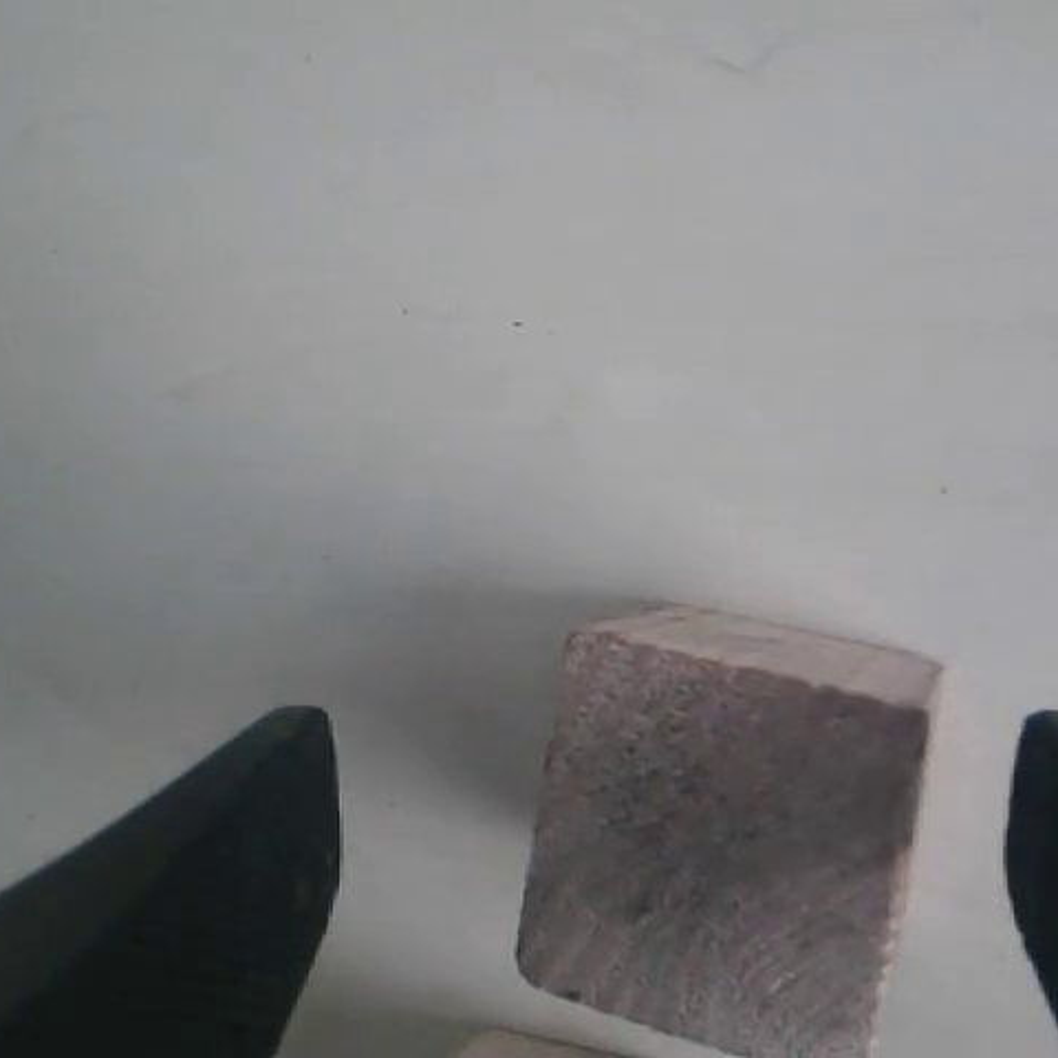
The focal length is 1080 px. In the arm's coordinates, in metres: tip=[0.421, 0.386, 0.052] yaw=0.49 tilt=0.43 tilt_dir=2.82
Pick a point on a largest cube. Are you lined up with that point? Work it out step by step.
Largest cube: at (715, 893)
Going straight down, the gripper lands at: (710, 726)
Gap right in the image ≈ 0.002 m
Gap up in the image ≈ -0.020 m
Image right, in the arm's axes = (cos(yaw), sin(yaw)) = (cos(0.49), sin(0.49)) = (0.882, 0.471)
Image up, in the arm's axes = (-sin(yaw), cos(yaw)) = (-0.471, 0.882)
Move = gap right × image right + gap up × image up = 0.002 × (0.882, 0.471) + (-0.020) × (-0.471, 0.882) = (0.011, -0.017) m
New position = tip + move = (0.421, 0.386) + (0.011, -0.017) = (0.432, 0.369) m
Length of the move = √(0.011² + (-0.017)²) = 0.02025 m
Lined up (within 0.02 m)? 0.02025 ≥ 0.02, so no
